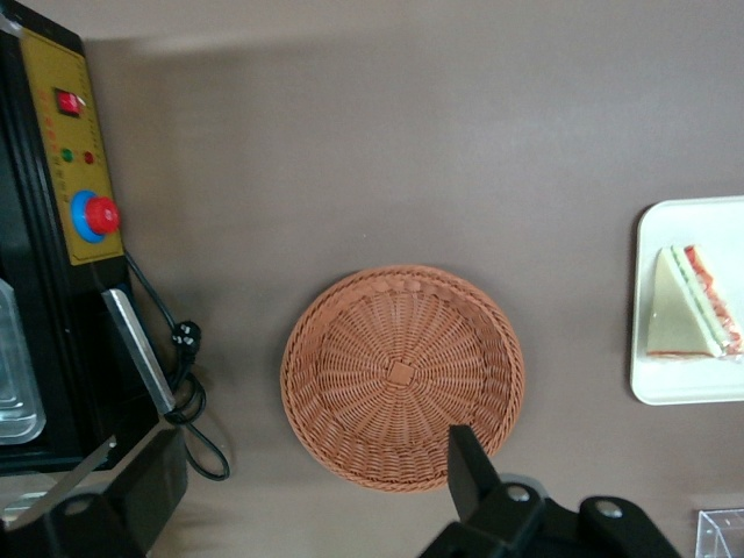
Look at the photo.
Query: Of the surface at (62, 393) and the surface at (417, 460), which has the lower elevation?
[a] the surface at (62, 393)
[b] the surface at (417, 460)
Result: b
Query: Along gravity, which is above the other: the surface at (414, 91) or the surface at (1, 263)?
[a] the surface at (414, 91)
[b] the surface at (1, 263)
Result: b
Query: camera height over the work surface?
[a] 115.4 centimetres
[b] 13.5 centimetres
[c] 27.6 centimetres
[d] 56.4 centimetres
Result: d
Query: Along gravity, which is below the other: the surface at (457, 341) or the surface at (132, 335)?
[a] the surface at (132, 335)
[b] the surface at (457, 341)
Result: b
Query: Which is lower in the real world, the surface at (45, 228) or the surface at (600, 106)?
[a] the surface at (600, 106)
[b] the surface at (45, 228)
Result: a
